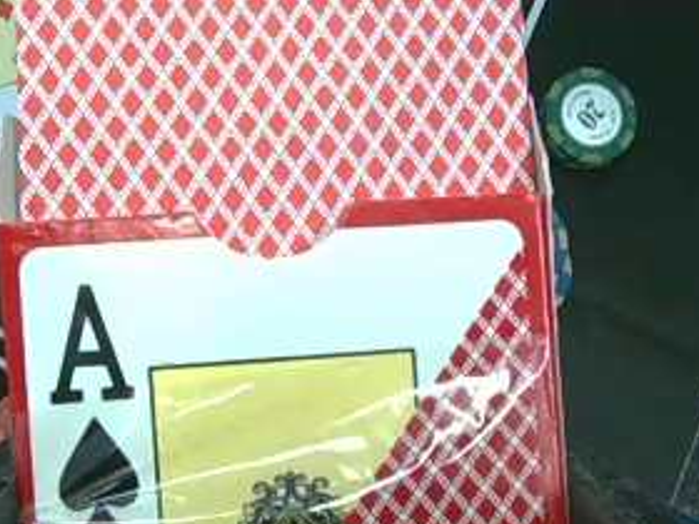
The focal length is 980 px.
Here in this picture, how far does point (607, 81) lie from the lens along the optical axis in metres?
0.412

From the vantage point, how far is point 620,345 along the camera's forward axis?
1.336 ft

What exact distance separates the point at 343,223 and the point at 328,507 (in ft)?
0.109

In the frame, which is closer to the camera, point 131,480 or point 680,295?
point 131,480

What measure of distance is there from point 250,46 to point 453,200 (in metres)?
0.031

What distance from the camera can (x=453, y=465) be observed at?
4.44 inches

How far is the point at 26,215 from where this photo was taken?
0.113 metres

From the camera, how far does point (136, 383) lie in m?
0.110

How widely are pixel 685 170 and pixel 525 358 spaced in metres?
0.335

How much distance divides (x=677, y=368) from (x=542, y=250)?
318mm

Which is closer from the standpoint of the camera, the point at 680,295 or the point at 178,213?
the point at 178,213

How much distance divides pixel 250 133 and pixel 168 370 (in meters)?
0.030

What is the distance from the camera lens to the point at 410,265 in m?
0.115

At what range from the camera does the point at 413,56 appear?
123 millimetres

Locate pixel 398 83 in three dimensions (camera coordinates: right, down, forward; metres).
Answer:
(0.006, -0.022, 0.122)

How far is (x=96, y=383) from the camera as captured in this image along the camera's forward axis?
0.359ft

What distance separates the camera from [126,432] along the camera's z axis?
10.9 centimetres

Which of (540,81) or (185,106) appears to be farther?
(540,81)

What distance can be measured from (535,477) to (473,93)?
0.047 metres

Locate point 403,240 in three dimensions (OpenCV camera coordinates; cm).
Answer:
(0.6, -0.2, 11.6)

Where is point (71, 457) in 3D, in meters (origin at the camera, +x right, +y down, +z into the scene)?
(-0.031, 0.022, 0.108)
